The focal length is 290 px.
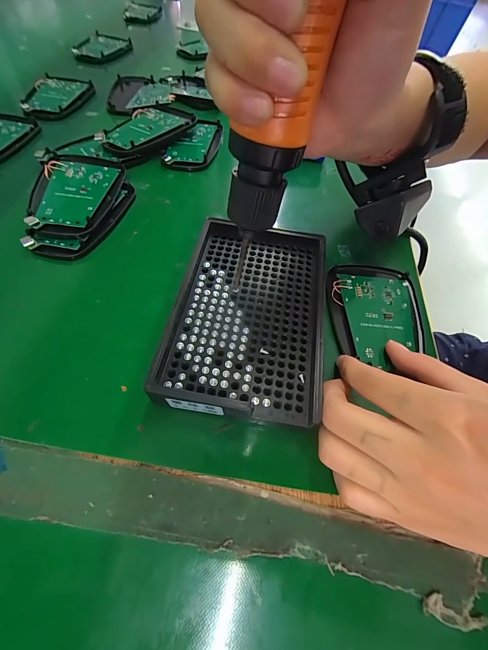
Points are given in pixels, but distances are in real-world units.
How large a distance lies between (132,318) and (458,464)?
0.186m

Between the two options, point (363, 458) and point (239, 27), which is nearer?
point (239, 27)

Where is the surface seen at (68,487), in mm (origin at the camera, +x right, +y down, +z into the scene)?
(-85, 79, 139)

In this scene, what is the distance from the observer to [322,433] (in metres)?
0.139

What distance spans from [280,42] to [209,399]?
0.476 feet

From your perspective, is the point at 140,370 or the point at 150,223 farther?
the point at 150,223

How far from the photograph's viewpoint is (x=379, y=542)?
0.440 feet

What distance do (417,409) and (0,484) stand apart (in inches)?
7.66

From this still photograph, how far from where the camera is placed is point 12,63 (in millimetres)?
610

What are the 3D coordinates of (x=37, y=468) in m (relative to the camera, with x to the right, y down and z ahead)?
(-0.103, 0.071, 0.142)

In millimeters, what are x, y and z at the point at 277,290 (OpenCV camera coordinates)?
(23, -23, 194)

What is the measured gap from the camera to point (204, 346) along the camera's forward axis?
16.8 centimetres

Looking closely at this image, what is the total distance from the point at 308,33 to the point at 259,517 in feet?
0.625

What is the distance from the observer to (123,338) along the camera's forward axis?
183mm

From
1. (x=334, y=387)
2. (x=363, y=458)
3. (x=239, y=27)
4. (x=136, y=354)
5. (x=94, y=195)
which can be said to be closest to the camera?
(x=239, y=27)

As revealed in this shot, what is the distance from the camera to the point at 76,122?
33.4 cm

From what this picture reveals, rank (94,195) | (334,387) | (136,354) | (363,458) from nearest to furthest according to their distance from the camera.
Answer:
(363,458)
(334,387)
(136,354)
(94,195)

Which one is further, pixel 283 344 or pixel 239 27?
pixel 283 344

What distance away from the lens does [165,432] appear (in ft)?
0.510

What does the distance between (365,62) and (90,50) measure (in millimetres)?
519

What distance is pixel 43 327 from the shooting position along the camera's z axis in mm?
185

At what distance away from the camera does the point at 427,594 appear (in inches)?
4.89
